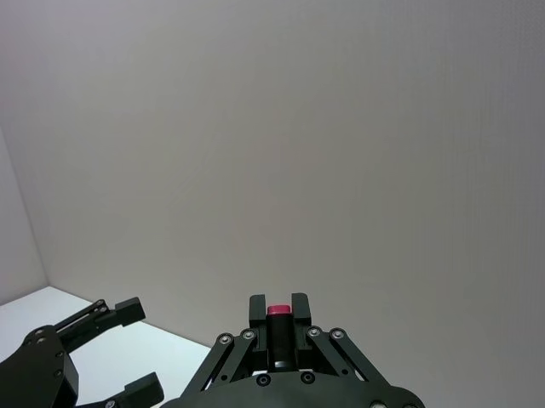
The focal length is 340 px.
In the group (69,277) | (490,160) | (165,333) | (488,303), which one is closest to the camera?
(490,160)

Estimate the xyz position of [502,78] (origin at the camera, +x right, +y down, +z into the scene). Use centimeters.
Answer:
(14.8, -8.0, 21.1)

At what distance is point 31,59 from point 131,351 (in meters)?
0.515

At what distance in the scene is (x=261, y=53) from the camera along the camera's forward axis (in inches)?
11.69

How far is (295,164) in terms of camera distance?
31.6 cm

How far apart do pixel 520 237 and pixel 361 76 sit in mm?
164

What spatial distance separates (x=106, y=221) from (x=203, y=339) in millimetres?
261

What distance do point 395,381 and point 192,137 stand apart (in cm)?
33.4

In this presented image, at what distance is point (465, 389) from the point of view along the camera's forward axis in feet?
0.964

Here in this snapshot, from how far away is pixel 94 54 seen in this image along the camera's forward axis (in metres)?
0.459

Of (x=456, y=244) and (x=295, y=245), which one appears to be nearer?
(x=456, y=244)

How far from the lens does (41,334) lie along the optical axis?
0.229 metres

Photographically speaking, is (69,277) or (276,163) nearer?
(276,163)

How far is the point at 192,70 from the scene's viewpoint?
0.351 meters

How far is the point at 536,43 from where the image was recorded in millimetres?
198

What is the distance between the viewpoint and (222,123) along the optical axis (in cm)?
34.9

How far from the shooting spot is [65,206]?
653 millimetres

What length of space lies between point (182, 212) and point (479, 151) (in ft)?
1.082

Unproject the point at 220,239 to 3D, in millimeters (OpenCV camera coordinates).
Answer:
(-59, 43, 408)

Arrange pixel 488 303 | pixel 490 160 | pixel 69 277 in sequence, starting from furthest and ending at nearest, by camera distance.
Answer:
pixel 69 277
pixel 488 303
pixel 490 160

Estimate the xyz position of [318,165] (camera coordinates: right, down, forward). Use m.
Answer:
(0.044, -0.035, 0.304)

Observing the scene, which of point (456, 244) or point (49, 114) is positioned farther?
point (49, 114)

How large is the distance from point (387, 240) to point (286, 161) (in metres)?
0.117
